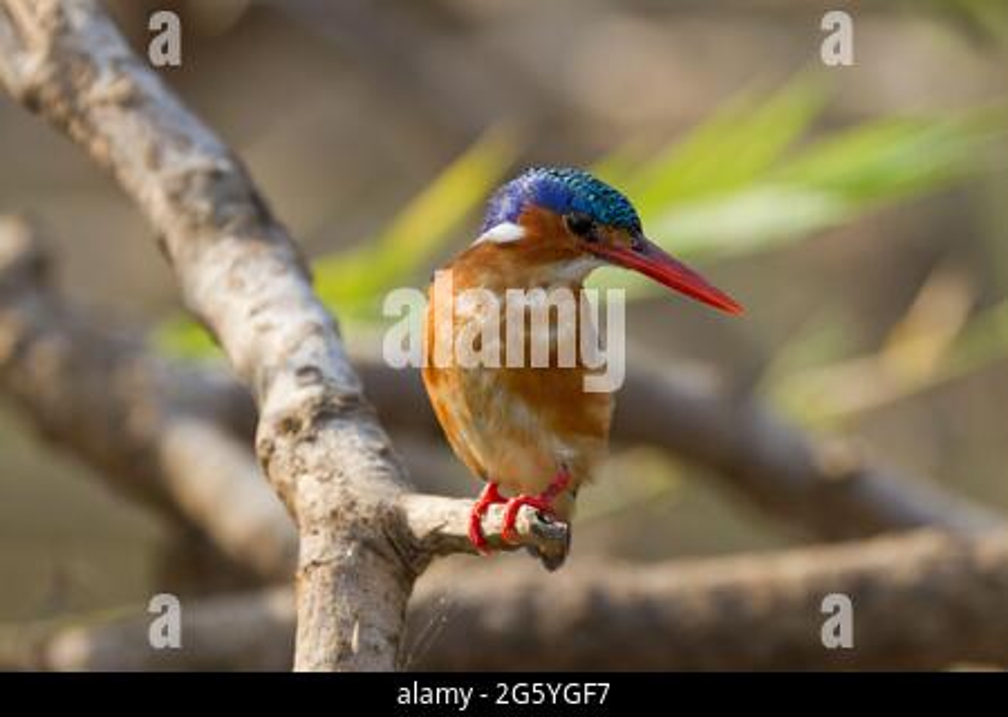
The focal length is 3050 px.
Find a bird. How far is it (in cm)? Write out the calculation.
Position in the image: (538, 399)
Edge pixels: (489, 552), (579, 171)
Apparent span = √((579 - 489)² + (552 - 171)²) = 391 px
Physical span ≈ 8.8 cm
Distance from the camera = focal length × physical span / apparent span = 3050 × 8.8 / 391 = 68.6 cm
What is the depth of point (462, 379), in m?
0.676
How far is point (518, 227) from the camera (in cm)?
70.9
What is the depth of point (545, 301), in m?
0.691
